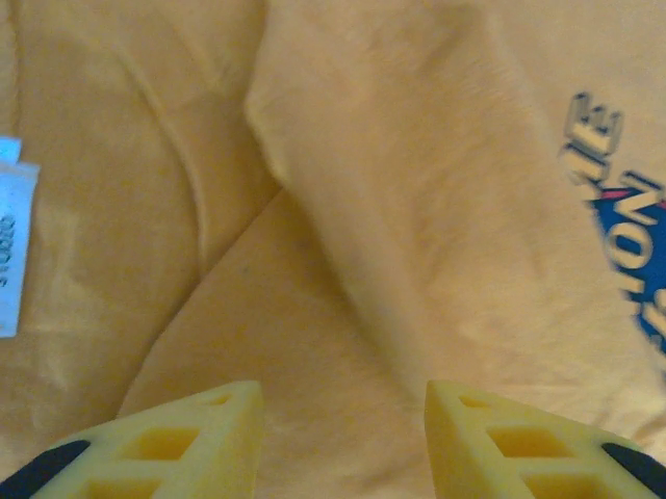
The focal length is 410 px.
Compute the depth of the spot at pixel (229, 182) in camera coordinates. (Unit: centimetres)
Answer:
11.2 cm
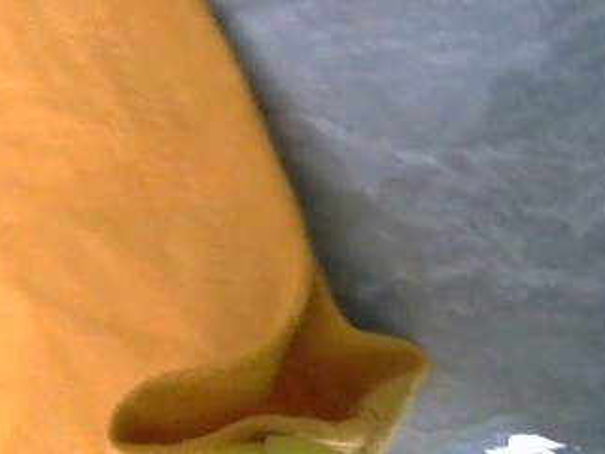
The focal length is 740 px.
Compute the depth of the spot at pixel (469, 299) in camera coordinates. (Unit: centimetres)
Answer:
9.4 cm
